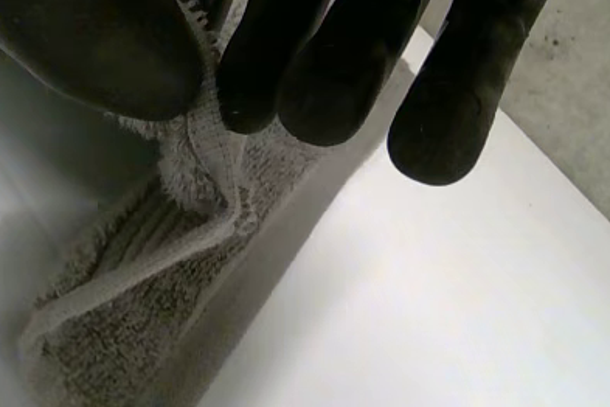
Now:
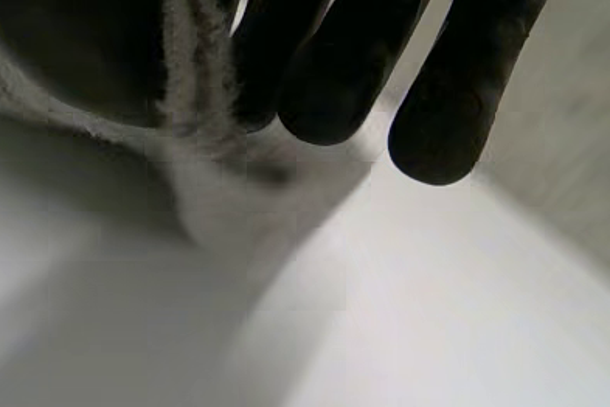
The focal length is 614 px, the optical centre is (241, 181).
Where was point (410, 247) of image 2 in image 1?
[555, 291]
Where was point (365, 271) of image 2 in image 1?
[510, 304]
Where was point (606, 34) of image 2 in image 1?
out of view
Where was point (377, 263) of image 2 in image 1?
[523, 300]
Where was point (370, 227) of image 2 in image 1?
[518, 264]
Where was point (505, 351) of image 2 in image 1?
out of view
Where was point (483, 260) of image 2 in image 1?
out of view
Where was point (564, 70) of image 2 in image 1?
out of view
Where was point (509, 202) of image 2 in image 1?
out of view
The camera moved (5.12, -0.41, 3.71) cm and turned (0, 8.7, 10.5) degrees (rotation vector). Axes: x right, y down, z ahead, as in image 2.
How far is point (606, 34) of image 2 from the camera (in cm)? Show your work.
Match in image 1: out of view, so can't triangulate
Depth ≈ 50.5 cm
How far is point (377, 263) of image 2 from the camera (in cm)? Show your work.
Match in image 1: (523, 300)
Lens distortion: small
Corrected for the turn = (523, 300) rotated by (0, -8.7, -10.5) degrees = (433, 251)
Disparity in x = 433 − 377 = 56 px
Pixels from centre = 433 − 241 = 192 px
Depth = (focal length × move right − pixels from centre × move ahead) / disparity = (614 × 5.12 − 192 × 3.71) / 56 = (3143.68 − 712.32) / 56 = 2431.36 / 56 = 43.4 cm
